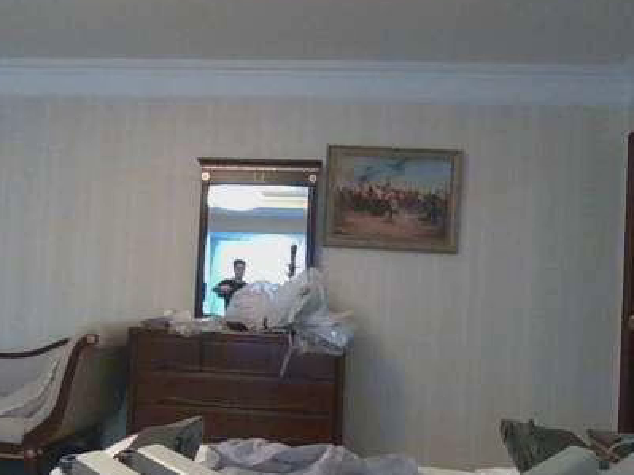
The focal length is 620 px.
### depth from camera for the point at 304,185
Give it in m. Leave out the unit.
3.74

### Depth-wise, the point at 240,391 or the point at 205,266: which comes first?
point at 240,391

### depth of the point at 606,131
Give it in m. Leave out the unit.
3.64

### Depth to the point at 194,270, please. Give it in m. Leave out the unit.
3.79

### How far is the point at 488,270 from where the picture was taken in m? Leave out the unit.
3.63

